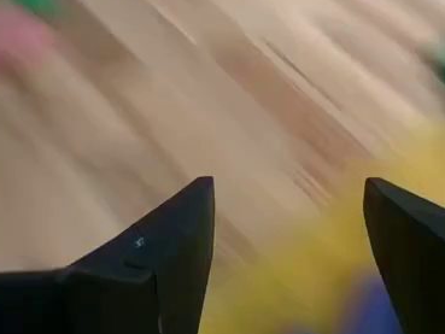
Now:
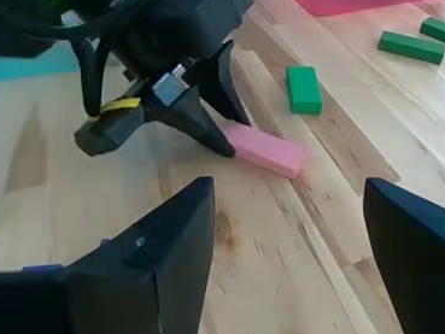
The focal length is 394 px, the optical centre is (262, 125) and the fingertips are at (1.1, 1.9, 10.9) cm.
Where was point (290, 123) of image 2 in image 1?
[7, 9]
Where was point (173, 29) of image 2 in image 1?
out of view
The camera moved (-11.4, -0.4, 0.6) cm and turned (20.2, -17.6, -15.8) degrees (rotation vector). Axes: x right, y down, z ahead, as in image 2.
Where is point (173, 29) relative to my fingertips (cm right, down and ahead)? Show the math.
Match in image 1: out of view, so can't triangulate
Depth: about 25.2 cm
Right of the camera = (x - centre x) * depth / focal length = (173 - 262) * 25.2 / 394 = -5.7 cm
Down from the camera = (y - centre y) * depth / focal length = (29 - 125) * 25.2 / 394 = -6.1 cm
From the fingertips = (right, down, depth) - fingertips = (-5.7, -6.1, 25.2) - (1.1, 1.9, 10.9) = (-6.8, -8.0, 14.3) cm
Between the fingers? no
